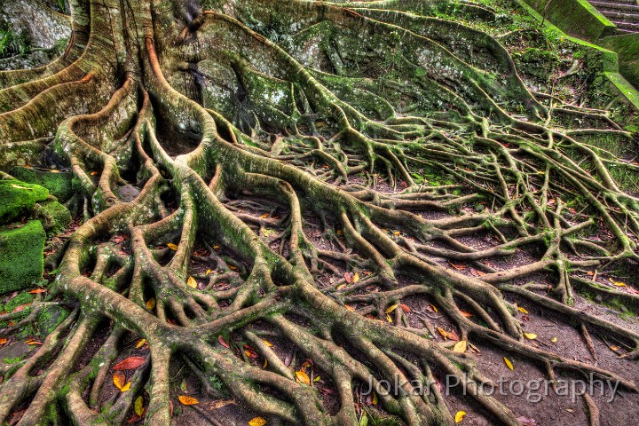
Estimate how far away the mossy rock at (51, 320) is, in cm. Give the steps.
Edge pixels: (39, 335), (67, 308)
Physical size ~ 31.7 cm
Size in the image = sqrt((67 - 39)**2 + (335 - 308)**2) = 39 px
Focal length ~ 330 px
Distance from the camera = focal length * physical size / size in the image = 330 * 31.7 / 39 = 268.2 cm
